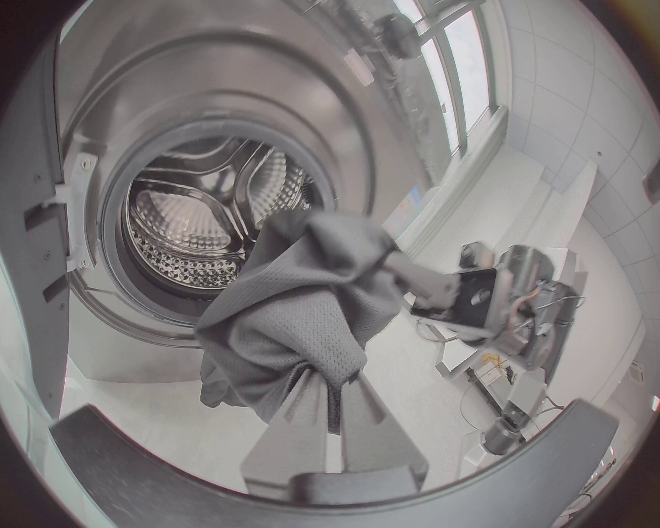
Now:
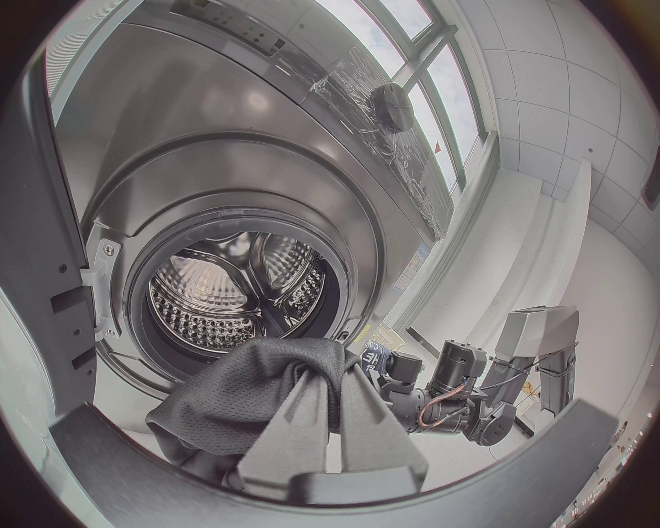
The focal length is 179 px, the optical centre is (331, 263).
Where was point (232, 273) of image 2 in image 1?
[216, 211]
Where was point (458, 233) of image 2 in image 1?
[451, 198]
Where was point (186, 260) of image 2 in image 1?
[168, 198]
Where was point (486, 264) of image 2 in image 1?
[474, 234]
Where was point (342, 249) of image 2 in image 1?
[334, 172]
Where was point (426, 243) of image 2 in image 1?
[420, 186]
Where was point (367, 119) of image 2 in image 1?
[372, 38]
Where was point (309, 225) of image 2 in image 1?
[300, 139]
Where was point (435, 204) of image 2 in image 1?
[434, 146]
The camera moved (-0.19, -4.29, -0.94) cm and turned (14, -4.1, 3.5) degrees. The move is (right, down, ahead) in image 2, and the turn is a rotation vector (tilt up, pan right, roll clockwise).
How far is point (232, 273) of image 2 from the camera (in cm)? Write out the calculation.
Match in image 1: (216, 211)
Lens distortion: too large to triangulate
Depth by eye ≈ 46.7 cm
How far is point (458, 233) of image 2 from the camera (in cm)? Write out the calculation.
Match in image 1: (451, 198)
Lens distortion: too large to triangulate
Depth by eye ≈ 170.5 cm
